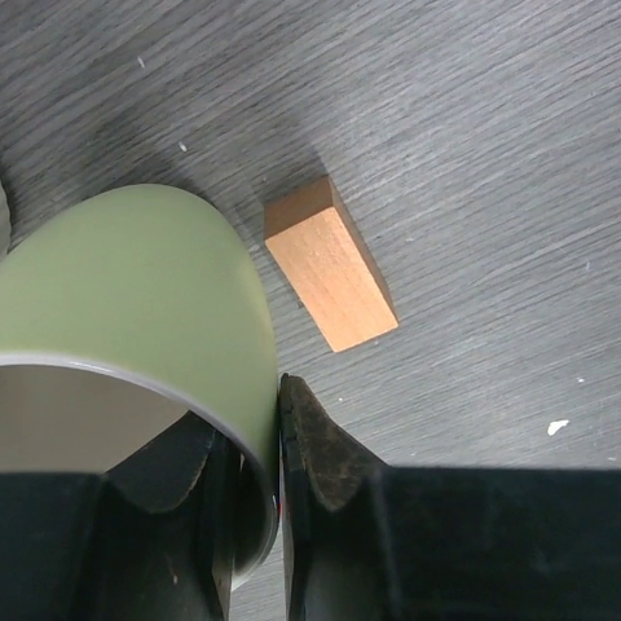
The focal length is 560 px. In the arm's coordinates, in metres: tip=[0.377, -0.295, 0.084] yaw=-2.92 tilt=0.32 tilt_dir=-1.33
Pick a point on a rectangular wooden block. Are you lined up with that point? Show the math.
Rectangular wooden block: at (317, 249)
Where the gripper would land: (260, 272)
Offset right in the image: about 0.018 m
Offset up in the image: about 0.021 m
Image right, in the arm's axes = (cos(yaw), sin(yaw)) = (cos(-2.92), sin(-2.92)) = (-0.976, -0.220)
Image up, in the arm's axes = (-sin(yaw), cos(yaw)) = (0.220, -0.976)
Move = offset right * image right + offset up * image up = 0.018 * (-0.976, -0.220) + 0.021 * (0.220, -0.976) = (-0.013, -0.024) m
New position = tip + move = (0.377, -0.295) + (-0.013, -0.024) = (0.364, -0.319) m
Distance to move = sqrt((-0.013)^2 + (-0.024)^2) = 0.027 m
Lined up (within 0.02 m)? 0.027 >= 0.02, so no
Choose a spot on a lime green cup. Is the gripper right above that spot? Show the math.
Lime green cup: at (108, 335)
Where the gripper would land: (260, 272)
Offset right in the image: about -0.025 m
Offset up in the image: about 0.039 m, after correcting for the viewing angle (in raw pixels, the point is below the landing spot)
Image right, in the arm's axes = (cos(yaw), sin(yaw)) = (cos(-2.92), sin(-2.92)) = (-0.976, -0.220)
Image up, in the arm's axes = (-sin(yaw), cos(yaw)) = (0.220, -0.976)
Move = offset right * image right + offset up * image up = -0.025 * (-0.976, -0.220) + 0.039 * (0.220, -0.976) = (0.033, -0.033) m
New position = tip + move = (0.377, -0.295) + (0.033, -0.033) = (0.410, -0.328) m
Distance to move = sqrt(0.033^2 + (-0.033)^2) = 0.047 m
Lined up (within 0.02 m)? 0.047 >= 0.02, so no
